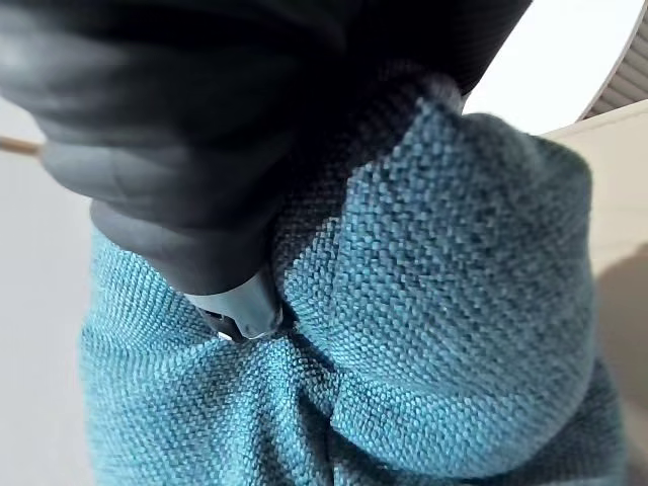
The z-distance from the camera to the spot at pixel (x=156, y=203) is fifty-three millimetres.
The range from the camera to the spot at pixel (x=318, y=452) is seventy-five millimetres.
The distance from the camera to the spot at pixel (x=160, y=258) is sixty-two millimetres.
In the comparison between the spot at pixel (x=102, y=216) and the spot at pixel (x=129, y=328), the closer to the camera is the spot at pixel (x=102, y=216).
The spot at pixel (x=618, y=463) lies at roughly seventy-seven millimetres from the camera.
